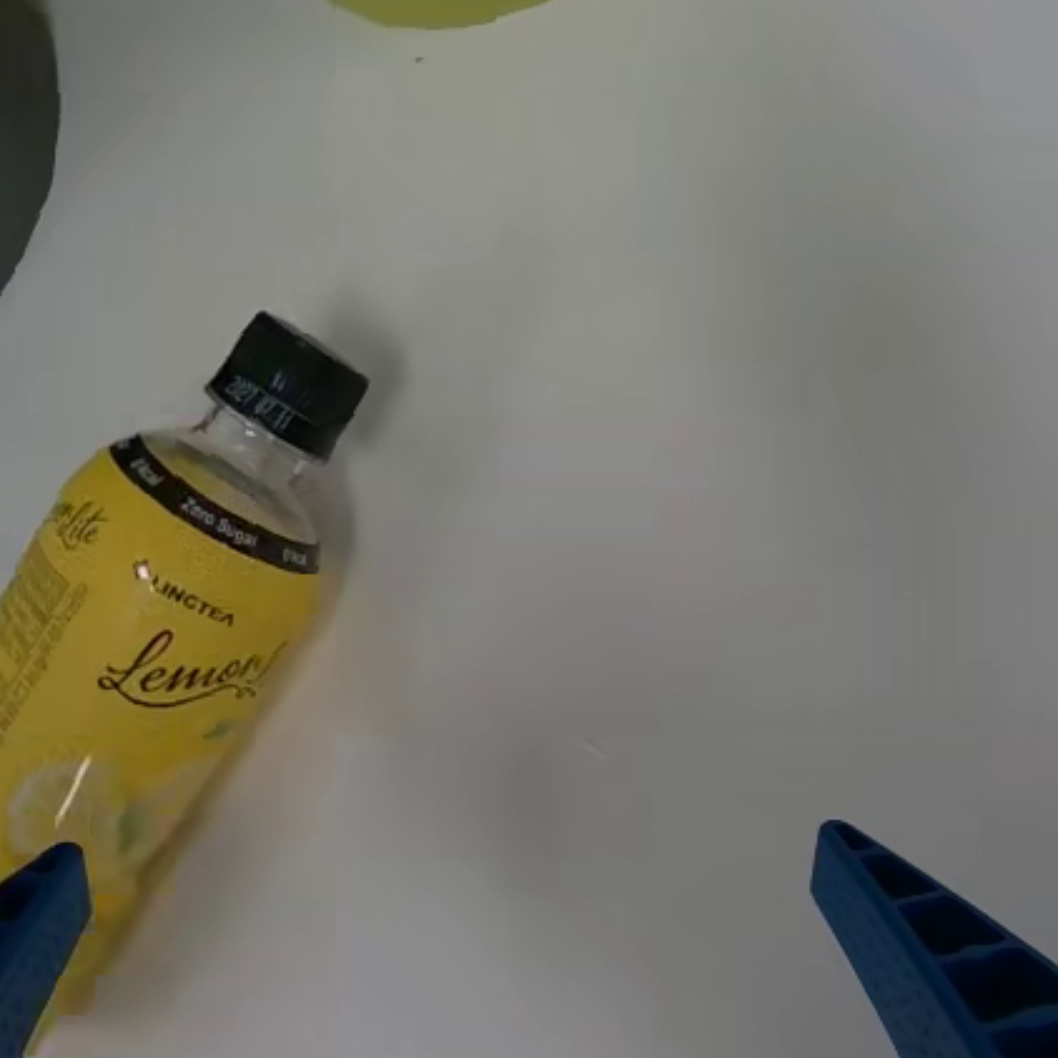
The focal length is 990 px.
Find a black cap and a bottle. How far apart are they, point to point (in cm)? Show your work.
Black cap: pixel (287, 382), depth ~ 21.3 cm
Bottle: pixel (154, 610), depth ~ 20.4 cm
Offset across the image ~ 5.6 cm
Depth offset = 21.3 - 20.4 = 0.9 cm
Total distance = sqrt(offset across the image**2 + depth offset**2) = sqrt(5.6**2 + 0.9**2) = 5.7 cm
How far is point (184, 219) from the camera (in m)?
0.295
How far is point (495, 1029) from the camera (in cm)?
21.6
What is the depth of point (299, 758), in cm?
25.0
